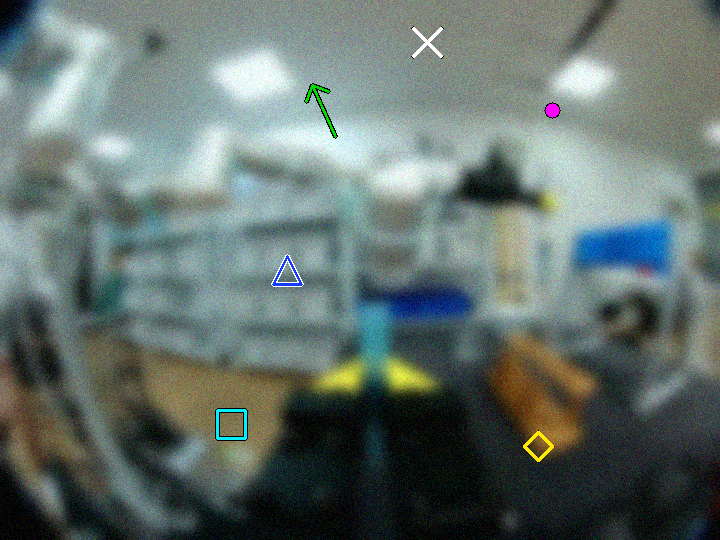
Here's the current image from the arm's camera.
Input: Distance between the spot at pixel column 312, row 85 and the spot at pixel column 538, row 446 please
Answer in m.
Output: Somewhere around 2.80m.
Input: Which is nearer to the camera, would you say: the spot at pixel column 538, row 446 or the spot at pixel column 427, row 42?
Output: I'd say the spot at pixel column 538, row 446.
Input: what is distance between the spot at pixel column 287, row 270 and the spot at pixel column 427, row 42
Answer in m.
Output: approx 2.17m
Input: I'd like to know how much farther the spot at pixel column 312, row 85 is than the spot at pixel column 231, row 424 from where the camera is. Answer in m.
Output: It's 0.74m farther away.
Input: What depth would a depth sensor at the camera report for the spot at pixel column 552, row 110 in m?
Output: I'd estimate 2.08m.
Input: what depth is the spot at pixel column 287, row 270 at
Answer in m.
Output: Depth: 2.11m.
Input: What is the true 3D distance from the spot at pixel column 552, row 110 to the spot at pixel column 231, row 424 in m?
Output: It's about 4.19m.
